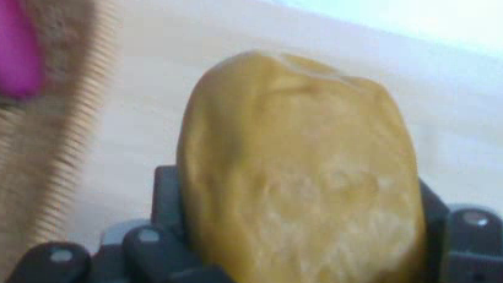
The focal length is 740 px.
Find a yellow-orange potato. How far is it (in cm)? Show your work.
Location: (297, 180)
Endpoints: (180, 187), (417, 178)
Size in the image = √((417 - 180)² + (187 - 178)²) = 237 px
Real size ≈ 4.7 cm
Distance = focal length × real size / size in the image = 740 × 4.7 / 237 = 14.7 cm
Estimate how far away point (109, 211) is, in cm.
36.5
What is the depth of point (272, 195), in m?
0.140
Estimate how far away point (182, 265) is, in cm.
12.5
